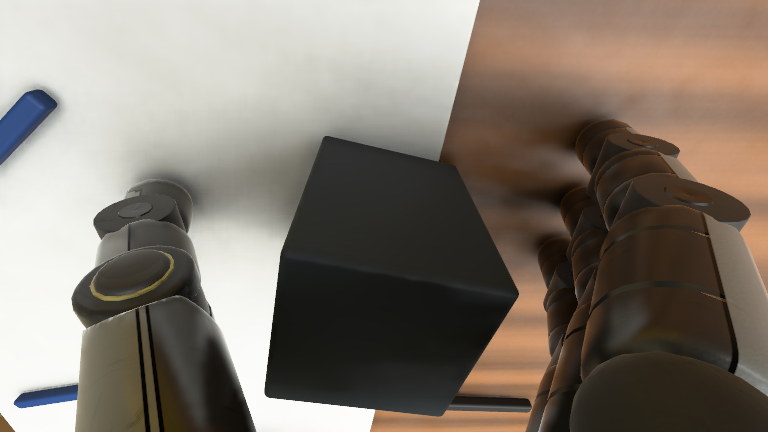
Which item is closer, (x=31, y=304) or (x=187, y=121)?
(x=187, y=121)

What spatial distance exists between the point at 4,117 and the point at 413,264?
0.165 meters

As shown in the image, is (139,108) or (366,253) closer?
(366,253)

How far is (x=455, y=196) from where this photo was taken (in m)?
0.123

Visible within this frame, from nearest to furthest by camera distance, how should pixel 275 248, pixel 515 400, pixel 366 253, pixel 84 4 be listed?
pixel 366 253
pixel 84 4
pixel 275 248
pixel 515 400

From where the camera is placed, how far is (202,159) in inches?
5.83

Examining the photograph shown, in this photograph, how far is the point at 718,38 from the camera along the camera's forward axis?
0.430 ft

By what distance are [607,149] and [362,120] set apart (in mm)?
91

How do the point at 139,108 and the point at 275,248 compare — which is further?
the point at 275,248

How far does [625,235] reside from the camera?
76 millimetres

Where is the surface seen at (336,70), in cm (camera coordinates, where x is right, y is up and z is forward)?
(-1.8, 5.6, 13.0)

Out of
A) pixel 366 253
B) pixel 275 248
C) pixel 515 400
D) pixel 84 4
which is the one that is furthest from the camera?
pixel 515 400

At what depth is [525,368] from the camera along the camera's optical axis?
0.241 meters

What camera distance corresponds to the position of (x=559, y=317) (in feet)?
0.439

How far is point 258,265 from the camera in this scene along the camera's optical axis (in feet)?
0.591

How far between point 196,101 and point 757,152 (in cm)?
24.8

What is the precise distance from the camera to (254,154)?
147 millimetres

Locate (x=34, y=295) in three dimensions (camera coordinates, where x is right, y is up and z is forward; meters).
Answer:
(-0.192, -0.044, 0.187)

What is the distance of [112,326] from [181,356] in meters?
0.020

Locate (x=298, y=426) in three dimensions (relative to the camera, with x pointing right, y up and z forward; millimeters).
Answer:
(-67, -165, 268)

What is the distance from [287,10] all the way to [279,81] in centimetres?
2.4

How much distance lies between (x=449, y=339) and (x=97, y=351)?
0.273 ft

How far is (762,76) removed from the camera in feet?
0.456
